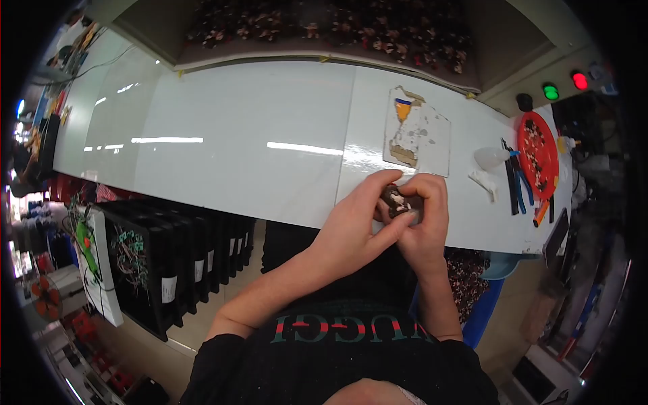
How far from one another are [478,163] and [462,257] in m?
0.503

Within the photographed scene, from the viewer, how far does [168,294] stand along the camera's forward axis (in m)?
0.374

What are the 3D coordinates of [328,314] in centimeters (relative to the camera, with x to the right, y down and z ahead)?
(0.9, 13.8, 24.4)

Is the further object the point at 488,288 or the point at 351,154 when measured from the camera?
the point at 488,288

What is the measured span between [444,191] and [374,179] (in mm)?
85

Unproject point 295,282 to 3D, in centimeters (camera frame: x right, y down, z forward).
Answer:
(-3.0, 8.7, 23.3)

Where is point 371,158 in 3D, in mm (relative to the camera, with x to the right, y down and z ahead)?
(68, -68, 268)

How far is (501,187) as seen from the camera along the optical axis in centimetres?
25.7

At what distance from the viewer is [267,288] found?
0.251 meters

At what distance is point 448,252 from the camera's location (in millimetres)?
617

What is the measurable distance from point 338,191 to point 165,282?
17.65 inches

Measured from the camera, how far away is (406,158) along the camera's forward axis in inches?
10.20

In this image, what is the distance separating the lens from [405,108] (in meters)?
0.251

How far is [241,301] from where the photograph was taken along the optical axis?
10.32 inches

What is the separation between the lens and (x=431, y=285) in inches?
9.38

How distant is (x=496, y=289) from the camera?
0.568 meters

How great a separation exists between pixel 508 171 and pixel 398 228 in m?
0.270

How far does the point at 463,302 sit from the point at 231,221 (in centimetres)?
98.8

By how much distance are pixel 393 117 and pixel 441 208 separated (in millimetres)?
143
